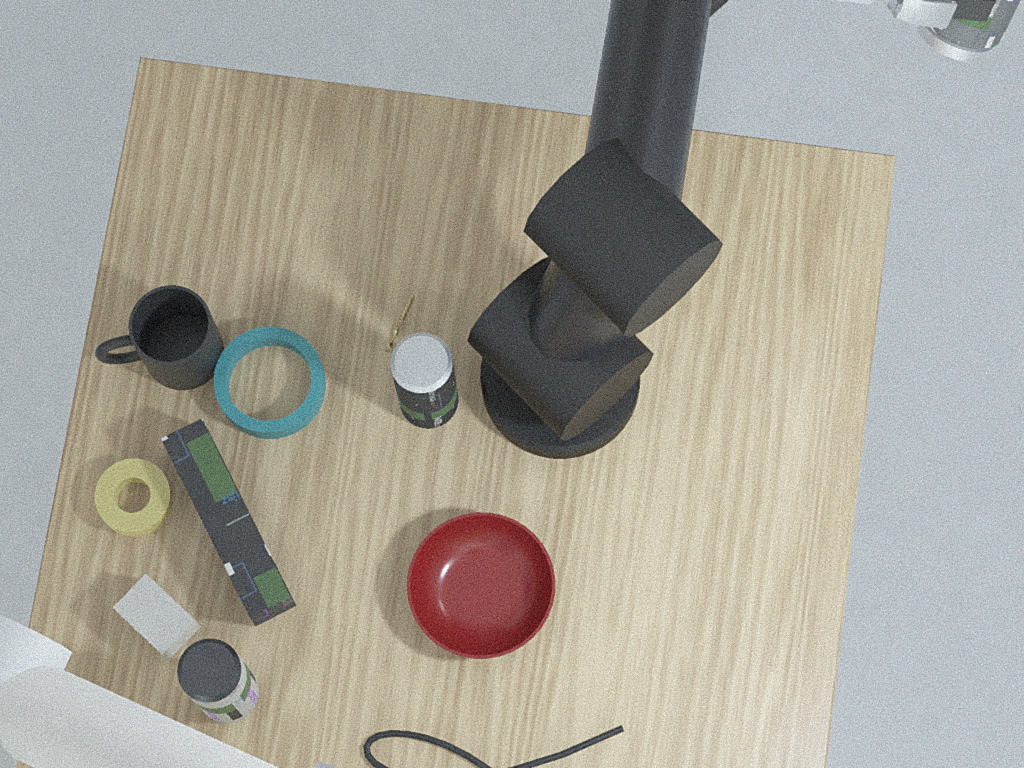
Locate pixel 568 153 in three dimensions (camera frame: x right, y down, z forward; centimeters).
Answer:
(5.2, -21.2, 238.3)

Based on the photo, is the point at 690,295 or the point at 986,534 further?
the point at 986,534

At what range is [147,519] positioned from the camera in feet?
7.49

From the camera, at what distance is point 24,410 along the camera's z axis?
3314mm

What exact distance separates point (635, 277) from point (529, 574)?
365mm

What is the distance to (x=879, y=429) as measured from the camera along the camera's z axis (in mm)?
3286

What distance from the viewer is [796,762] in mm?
2235

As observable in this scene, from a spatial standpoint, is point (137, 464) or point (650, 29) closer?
point (650, 29)

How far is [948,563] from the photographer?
10.630ft

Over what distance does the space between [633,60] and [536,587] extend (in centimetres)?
47.5

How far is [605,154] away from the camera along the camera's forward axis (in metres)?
2.04

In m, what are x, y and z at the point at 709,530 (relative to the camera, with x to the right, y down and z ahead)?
(0.174, 0.129, 2.289)

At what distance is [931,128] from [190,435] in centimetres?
144.2

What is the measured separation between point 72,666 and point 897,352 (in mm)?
1393

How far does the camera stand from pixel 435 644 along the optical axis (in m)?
2.27

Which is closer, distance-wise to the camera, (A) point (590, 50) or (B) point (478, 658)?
(B) point (478, 658)

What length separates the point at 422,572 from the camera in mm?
2265
